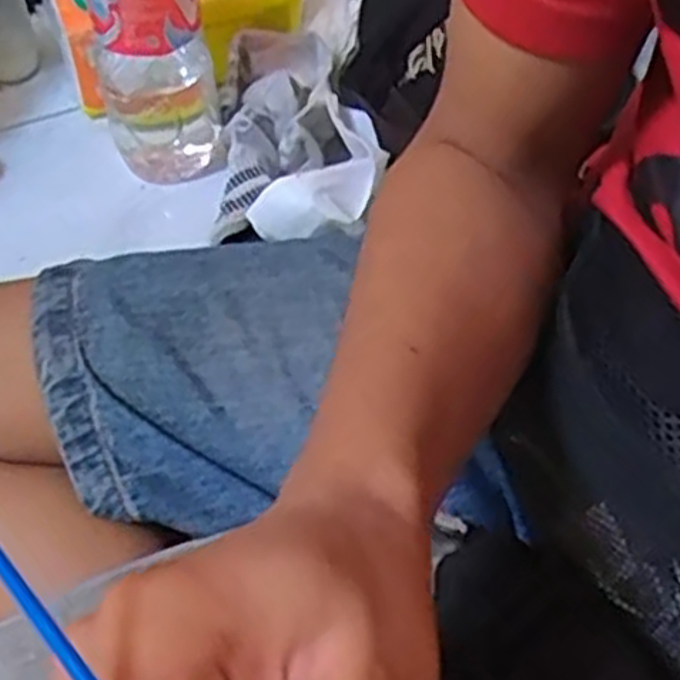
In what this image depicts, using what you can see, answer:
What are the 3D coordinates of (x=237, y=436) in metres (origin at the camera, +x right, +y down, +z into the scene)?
(-0.050, 0.047, 0.464)

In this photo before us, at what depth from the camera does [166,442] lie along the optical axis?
1.497 ft

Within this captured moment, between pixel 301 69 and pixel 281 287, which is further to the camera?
pixel 301 69

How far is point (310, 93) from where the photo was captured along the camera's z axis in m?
0.74

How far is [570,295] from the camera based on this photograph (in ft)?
1.30

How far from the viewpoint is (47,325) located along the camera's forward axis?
46.9cm

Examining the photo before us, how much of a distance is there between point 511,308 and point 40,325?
23.4 cm

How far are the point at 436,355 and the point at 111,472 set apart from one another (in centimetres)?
20.1

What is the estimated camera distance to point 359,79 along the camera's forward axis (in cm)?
75.1

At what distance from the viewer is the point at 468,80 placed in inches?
15.77

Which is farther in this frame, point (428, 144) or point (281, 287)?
point (281, 287)

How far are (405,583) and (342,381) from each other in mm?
99

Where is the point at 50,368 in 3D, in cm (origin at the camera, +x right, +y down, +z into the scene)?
(-14.0, 1.4, 45.8)

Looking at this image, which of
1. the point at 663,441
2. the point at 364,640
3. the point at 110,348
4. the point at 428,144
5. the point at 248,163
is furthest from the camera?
the point at 248,163

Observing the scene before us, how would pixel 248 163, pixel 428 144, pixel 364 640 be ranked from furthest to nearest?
pixel 248 163 > pixel 428 144 > pixel 364 640

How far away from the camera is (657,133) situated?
1.283 ft

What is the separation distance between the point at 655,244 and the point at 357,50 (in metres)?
0.43

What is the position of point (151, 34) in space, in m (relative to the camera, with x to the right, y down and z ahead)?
(-0.129, -0.210, 0.651)

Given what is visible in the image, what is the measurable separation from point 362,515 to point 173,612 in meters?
0.07

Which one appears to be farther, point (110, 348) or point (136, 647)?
point (110, 348)

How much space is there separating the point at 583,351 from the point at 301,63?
17.80 inches

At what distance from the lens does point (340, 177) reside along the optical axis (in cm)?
68.0

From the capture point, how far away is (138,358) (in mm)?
467
